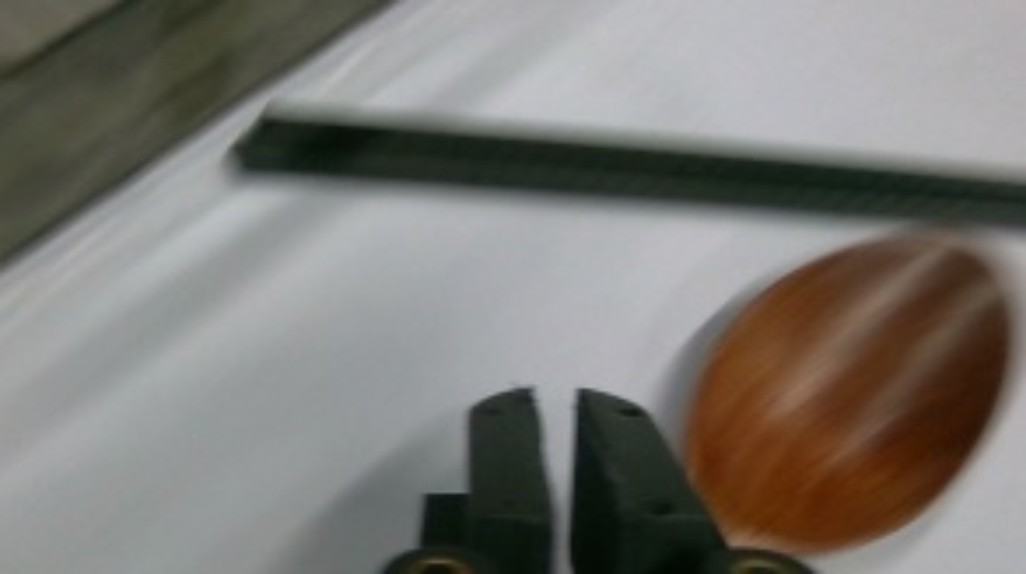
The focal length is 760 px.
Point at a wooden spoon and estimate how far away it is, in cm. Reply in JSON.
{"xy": [849, 383], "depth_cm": 11.8}
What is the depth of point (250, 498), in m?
0.12
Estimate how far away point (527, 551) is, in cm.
7.6
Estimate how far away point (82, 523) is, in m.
0.12
